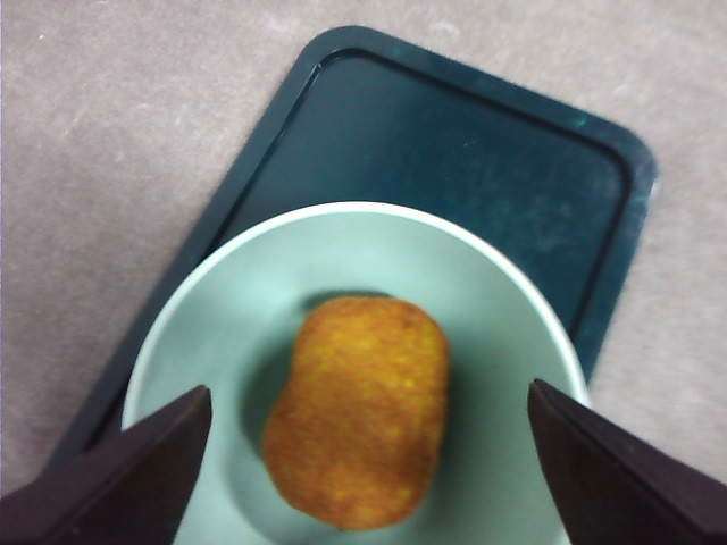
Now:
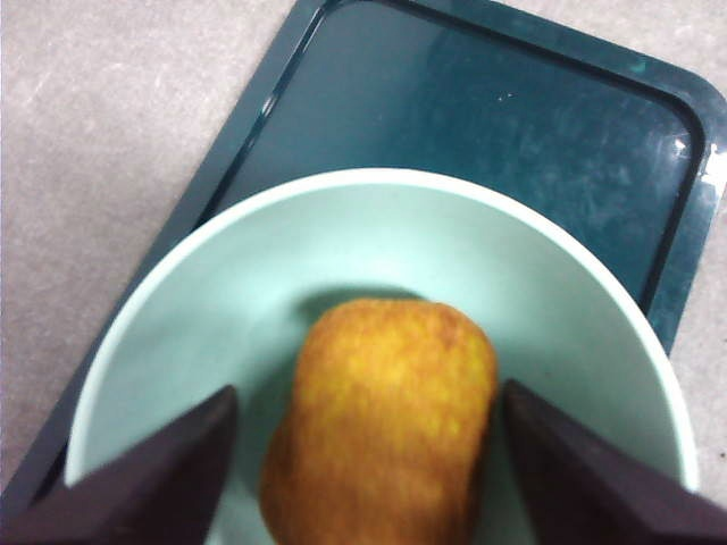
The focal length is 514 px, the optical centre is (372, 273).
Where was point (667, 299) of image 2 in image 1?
[597, 311]
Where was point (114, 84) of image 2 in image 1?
[141, 122]
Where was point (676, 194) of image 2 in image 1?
[608, 226]
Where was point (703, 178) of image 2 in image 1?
[629, 214]
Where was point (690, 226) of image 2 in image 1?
[617, 253]
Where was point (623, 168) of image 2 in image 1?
[565, 204]
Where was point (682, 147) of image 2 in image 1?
[613, 188]
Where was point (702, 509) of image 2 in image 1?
on the gripper
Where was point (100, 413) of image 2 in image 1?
[147, 387]
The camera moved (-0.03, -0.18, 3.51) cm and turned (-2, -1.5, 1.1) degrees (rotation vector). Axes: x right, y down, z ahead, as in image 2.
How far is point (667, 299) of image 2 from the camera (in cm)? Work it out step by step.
Same point in image 1: (597, 311)
Lens distortion: small
With the camera's turn undone = (597, 311) rotated by (2, 1.5, -1.1) degrees = (613, 289)
Shift in x = 613 - 667 = -54 px
Pixels from centre = 613 - 372 = 241 px
Depth = (focal length · move right - pixels from centre · move ahead) / shift = (514 · (-0.03) - 241 · 3.51) / (-54) = (-15.42 - 845.91) / (-54) = -861.33 / (-54) = 16.0 cm
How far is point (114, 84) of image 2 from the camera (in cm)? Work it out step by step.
Same point in image 1: (141, 122)
Lens distortion: small
With the camera's turn undone = (141, 122) rotated by (2, 1.5, -1.1) degrees = (152, 109)
Shift in x = 152 - 114 = 38 px
Pixels from centre = 152 - 372 = -220 px
Depth = (focal length · move right - pixels from centre · move ahead) / shift = (514 · (-0.03) - (-220) · 3.51) / 38 = (-15.42 - (-772.2)) / 38 = 756.78 / 38 = 19.9 cm
